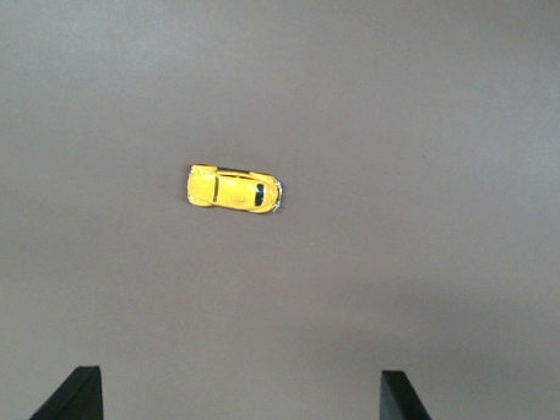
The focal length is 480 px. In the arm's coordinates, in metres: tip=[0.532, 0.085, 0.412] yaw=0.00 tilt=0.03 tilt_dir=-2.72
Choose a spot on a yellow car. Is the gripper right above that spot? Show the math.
Yellow car: at (253, 192)
Spot straight below the gripper: (273, 213)
Gap right in the image: about -0.022 m
Gap up in the image: about 0.028 m
Image right, in the arm's axes = (cos(yaw), sin(yaw)) = (cos(0.00), sin(0.00)) = (1.000, 0.000)
Image up, in the arm's axes = (-sin(yaw), cos(yaw)) = (0.000, 1.000)
Move = gap right * image right + gap up * image up = -0.022 * (1.000, 0.000) + 0.028 * (0.000, 1.000) = (-0.022, 0.028) m
Target = tip + move = (0.532, 0.085) + (-0.022, 0.028) = (0.510, 0.113) m
Length of the move = sqrt((-0.022)^2 + 0.028^2) = 0.036 m
Lined up (within 0.02 m)? 0.036 >= 0.02, so no
